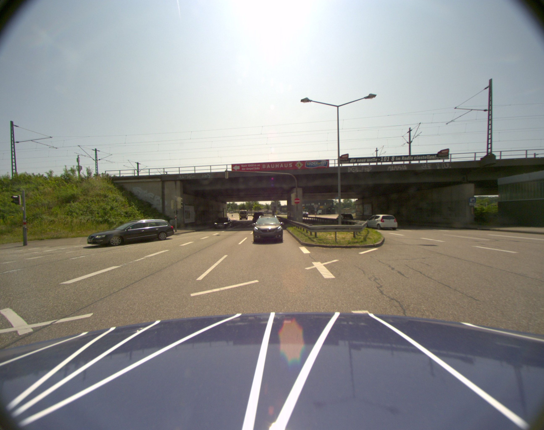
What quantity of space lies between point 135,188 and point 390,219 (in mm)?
30535

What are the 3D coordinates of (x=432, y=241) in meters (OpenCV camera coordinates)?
(9.48, 1.44, 11.33)

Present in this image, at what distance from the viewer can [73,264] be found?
734cm

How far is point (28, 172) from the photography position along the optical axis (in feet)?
84.1

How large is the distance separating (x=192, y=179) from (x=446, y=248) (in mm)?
25081

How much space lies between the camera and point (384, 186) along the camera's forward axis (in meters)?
27.0

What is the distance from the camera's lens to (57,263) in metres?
7.49

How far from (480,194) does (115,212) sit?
223ft

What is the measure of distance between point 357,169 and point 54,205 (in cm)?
3277

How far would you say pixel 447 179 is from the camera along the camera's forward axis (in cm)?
2333

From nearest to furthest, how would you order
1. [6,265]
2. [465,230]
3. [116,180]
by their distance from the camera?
[6,265] → [465,230] → [116,180]

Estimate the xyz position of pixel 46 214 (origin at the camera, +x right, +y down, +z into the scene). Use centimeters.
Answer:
(-2225, -28, 1873)

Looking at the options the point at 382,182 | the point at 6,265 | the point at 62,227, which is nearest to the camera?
the point at 6,265

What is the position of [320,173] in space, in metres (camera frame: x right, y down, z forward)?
(5.64, -5.26, 22.85)

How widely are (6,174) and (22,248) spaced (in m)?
26.6

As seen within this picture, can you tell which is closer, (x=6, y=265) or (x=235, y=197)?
(x=6, y=265)

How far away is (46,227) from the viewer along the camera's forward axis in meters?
15.6

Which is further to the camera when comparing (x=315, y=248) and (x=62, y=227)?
(x=62, y=227)

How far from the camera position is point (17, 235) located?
1529 cm

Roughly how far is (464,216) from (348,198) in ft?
83.0

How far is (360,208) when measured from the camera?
1860 inches

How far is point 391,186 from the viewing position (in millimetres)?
26703

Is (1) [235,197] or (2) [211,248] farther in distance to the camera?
(1) [235,197]
